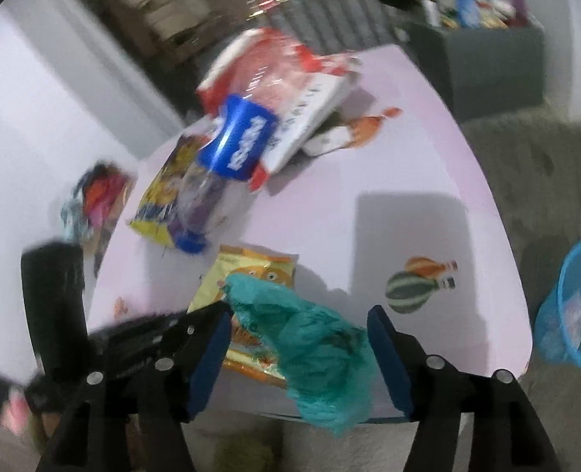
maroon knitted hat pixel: no maroon knitted hat visible
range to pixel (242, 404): 16.9 centimetres
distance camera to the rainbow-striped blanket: not found
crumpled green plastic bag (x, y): (321, 353)
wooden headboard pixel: not in this picture
